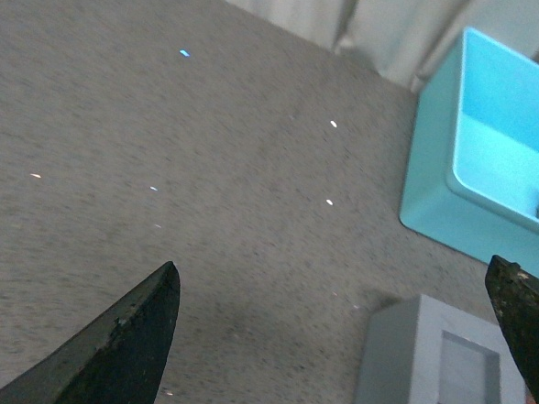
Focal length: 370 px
Question: Would the gray cube seen at (438, 364) remain out ahead of the end effector after it moves 50 millimeters forward? Write 1 for yes and 0 for no.
Answer: 1

Question: In this picture, the gray cube seen at (438, 364) is left of the gripper or right?
Answer: right

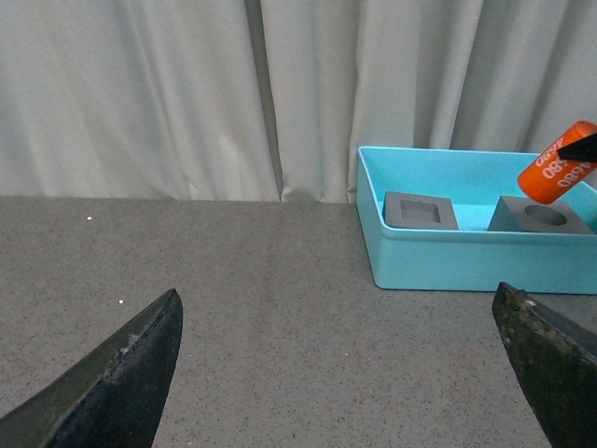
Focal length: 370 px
Question: Would the box seen at (469, 259) remain out ahead of the end effector after it moves 600 millimeters forward? Write 1 for yes and 0 for no.
Answer: 0

Question: In this picture, the orange cylinder seen at (550, 176) is left of the gripper or right?
Answer: right

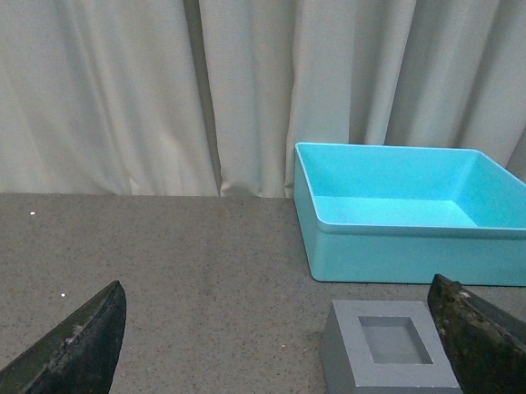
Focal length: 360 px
Question: Would the gray cube seen at (391, 381) remain out ahead of the end effector after it moves 80 millimeters forward? Write 1 for yes and 0 for no.
Answer: 1

Question: In this picture, the gray cube seen at (391, 381) is left of the gripper or right?
Answer: right

